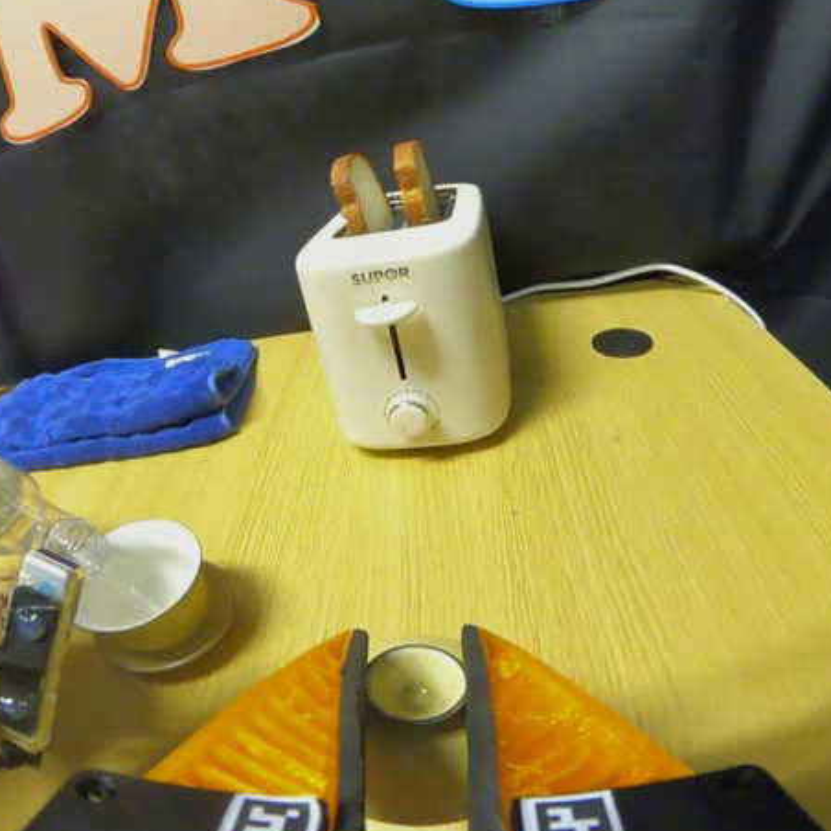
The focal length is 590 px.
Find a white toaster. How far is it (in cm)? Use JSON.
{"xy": [401, 293], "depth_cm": 35.5}
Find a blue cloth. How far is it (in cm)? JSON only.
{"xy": [114, 407], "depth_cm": 53.8}
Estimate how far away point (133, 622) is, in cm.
24.8
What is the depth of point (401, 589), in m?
0.308
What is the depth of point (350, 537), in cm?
35.7
